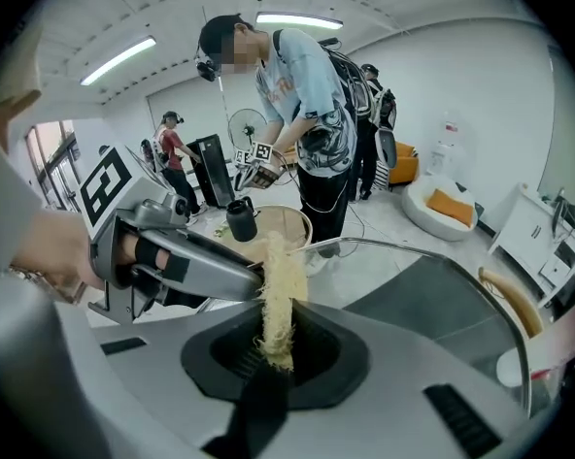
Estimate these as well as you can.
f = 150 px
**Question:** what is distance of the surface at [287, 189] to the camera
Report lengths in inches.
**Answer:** roughly 98.5 inches

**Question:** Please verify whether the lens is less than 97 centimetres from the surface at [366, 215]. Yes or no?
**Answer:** no

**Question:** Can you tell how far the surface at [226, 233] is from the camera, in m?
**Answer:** roughly 0.837 metres

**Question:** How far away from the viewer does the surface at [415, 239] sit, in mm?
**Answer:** roughly 1203 millimetres

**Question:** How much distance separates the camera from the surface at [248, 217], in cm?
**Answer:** roughly 69.3 centimetres

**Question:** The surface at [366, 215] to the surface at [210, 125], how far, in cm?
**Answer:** roughly 388.0 centimetres

